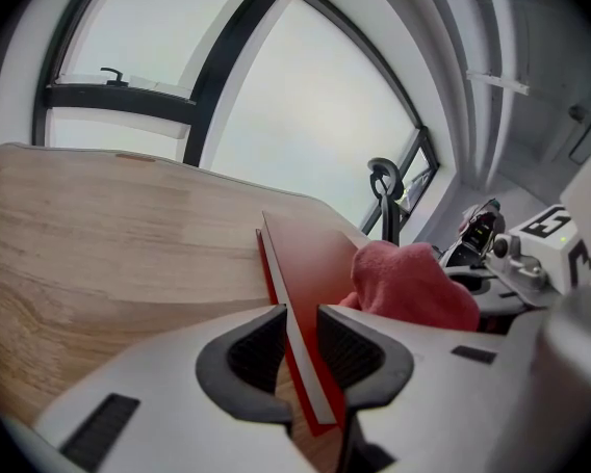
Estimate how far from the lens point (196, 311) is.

Around 4.4 in.

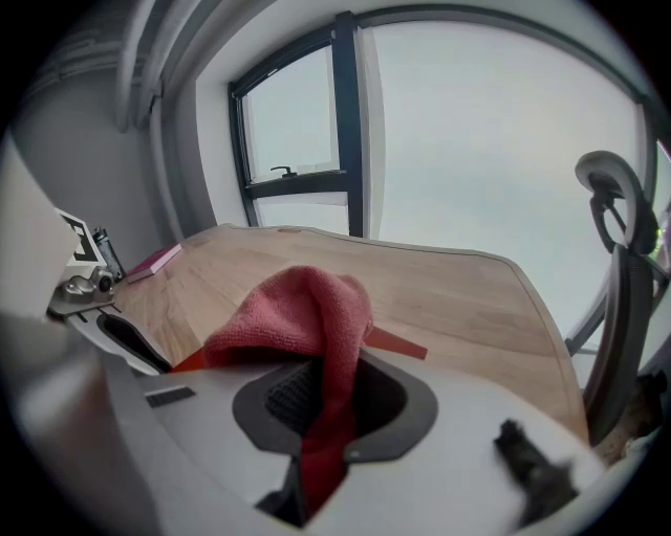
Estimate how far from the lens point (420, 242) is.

Around 29.6 in.

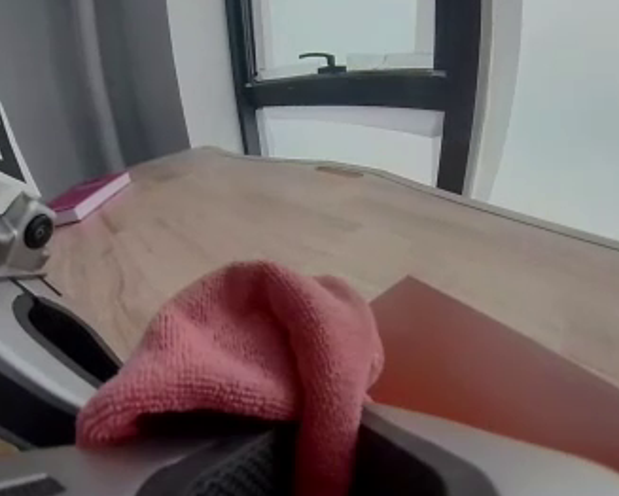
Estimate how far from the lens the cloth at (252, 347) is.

Around 3.4 in.

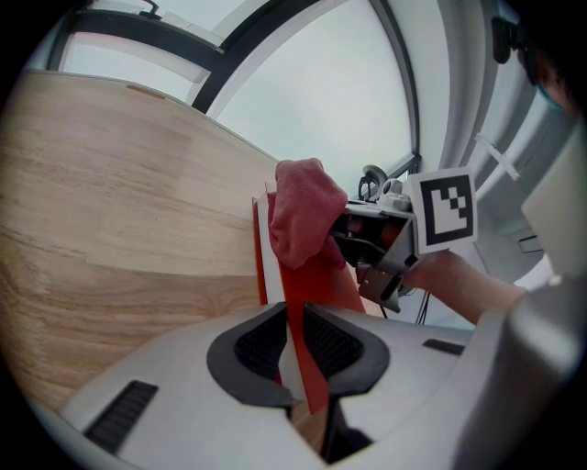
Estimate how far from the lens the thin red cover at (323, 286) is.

Around 5.8 in.

